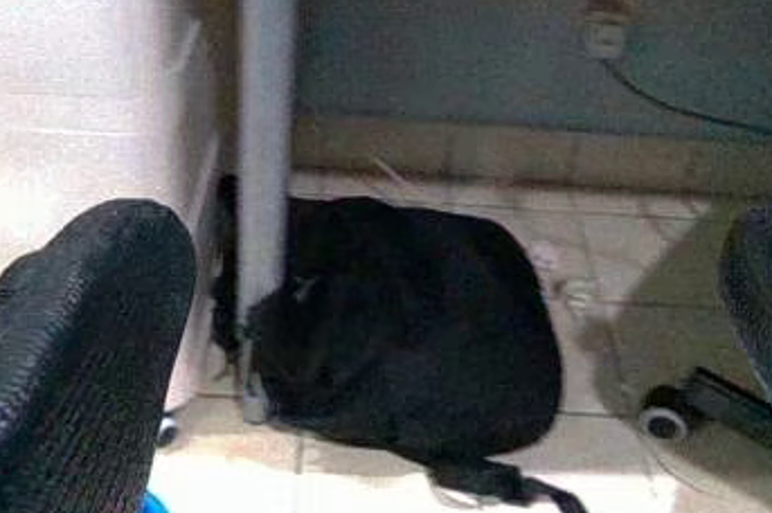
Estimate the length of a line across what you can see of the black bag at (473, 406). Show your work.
Actual size ≈ 24.3 cm
Endpoints: (435, 480), (539, 283)
Size in pixels = √((539 - 435)² + (480 - 283)²) = 223 px
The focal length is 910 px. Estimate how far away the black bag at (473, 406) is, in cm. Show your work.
Depth = focal length · actual size / size in pixels = 910 · 24.3 / 223 = 99.2 cm
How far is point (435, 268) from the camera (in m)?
1.001
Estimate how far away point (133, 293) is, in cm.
8.7
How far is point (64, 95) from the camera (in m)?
0.704
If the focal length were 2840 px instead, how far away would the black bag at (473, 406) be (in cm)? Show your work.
Depth = focal length · actual size / size in pixels = 2840 · 24.3 / 223 = 309.5 cm
